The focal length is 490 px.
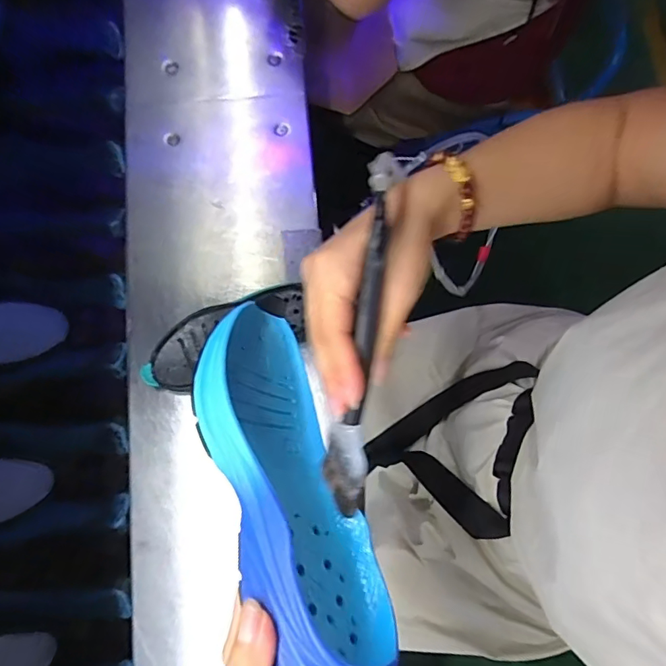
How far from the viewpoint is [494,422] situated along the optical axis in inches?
17.34

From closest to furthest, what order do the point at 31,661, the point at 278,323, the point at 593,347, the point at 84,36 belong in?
1. the point at 593,347
2. the point at 278,323
3. the point at 31,661
4. the point at 84,36

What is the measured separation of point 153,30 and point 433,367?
0.588 metres

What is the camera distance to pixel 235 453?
0.848ft

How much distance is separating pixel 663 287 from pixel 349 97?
28.32 inches

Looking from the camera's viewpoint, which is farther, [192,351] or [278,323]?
[192,351]

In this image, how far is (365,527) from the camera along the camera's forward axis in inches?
10.94

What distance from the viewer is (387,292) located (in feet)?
0.883

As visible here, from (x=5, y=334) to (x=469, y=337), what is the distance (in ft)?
1.834

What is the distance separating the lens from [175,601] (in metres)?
0.528

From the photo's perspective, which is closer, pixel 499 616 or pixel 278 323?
pixel 278 323

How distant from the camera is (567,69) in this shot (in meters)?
1.001

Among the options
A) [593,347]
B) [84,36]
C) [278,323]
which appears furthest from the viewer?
[84,36]

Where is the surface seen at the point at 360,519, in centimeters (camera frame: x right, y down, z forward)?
(1.6, 10.9, 28.0)

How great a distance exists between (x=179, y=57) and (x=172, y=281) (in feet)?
1.060

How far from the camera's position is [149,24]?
705 mm

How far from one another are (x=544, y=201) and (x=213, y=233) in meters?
0.421

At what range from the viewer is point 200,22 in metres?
0.723

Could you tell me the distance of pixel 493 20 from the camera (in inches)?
27.35

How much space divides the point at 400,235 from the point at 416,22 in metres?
0.619

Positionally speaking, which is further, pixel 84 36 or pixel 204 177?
pixel 84 36

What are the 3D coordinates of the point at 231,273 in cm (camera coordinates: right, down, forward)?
(-12.4, -7.2, 62.3)

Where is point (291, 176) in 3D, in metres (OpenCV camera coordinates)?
(-0.052, -0.200, 0.653)
